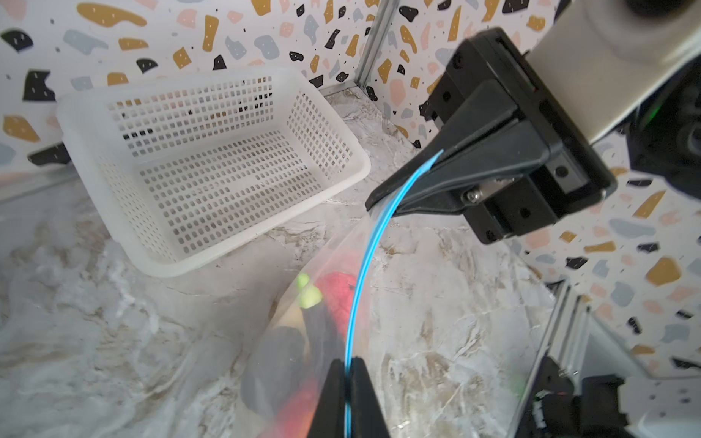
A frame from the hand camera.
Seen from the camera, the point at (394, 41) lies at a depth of 66.7cm.
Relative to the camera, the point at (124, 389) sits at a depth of 28.0cm.
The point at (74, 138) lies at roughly 29.1cm from the camera.
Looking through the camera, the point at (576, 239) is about 58.7cm away.
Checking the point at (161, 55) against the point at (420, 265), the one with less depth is the point at (161, 55).
